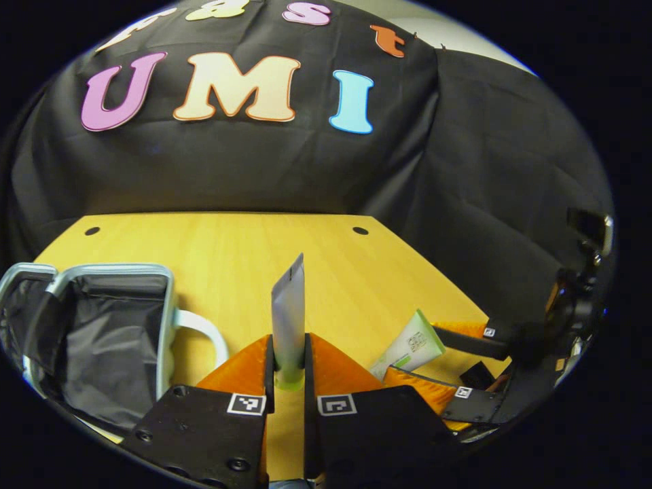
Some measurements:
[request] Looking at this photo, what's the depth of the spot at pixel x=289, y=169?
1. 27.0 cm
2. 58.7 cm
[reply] 2
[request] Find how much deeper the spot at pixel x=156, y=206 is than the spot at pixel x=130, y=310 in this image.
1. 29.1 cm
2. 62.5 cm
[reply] 1
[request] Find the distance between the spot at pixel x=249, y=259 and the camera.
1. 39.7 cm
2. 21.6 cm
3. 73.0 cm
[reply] 1
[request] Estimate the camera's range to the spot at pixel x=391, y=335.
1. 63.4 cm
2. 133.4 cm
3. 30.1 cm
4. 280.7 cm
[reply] 3
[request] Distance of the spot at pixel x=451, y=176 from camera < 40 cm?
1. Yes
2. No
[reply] 2
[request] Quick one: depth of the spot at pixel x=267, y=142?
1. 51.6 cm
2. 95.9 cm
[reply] 1
